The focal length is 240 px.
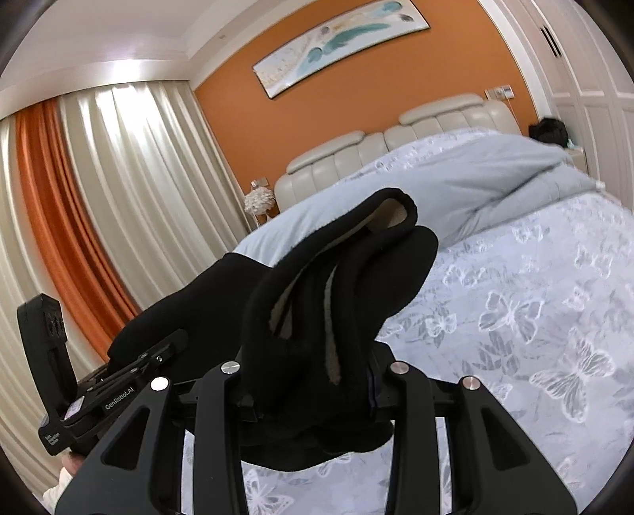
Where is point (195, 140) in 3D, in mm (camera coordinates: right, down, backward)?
(-1122, -1097, -1890)

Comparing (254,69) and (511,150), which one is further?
(254,69)

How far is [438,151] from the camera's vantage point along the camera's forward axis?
101.2cm

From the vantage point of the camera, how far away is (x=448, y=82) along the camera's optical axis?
3.914ft

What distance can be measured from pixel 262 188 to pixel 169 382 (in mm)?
2203

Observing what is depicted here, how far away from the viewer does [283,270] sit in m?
0.081

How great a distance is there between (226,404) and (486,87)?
2054 millimetres

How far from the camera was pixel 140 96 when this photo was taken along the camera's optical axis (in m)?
1.348

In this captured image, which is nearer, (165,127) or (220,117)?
(165,127)

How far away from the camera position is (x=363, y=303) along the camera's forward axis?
9.3cm

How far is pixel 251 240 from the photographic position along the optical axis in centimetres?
94.1

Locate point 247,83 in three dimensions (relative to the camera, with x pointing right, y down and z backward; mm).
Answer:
(-606, -1560, -1725)

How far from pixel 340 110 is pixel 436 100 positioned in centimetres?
73.1

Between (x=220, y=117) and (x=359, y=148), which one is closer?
(x=359, y=148)

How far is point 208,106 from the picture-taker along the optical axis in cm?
195.4

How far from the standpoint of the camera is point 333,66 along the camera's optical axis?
4.721 ft

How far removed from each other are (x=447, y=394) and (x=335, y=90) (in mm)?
1968
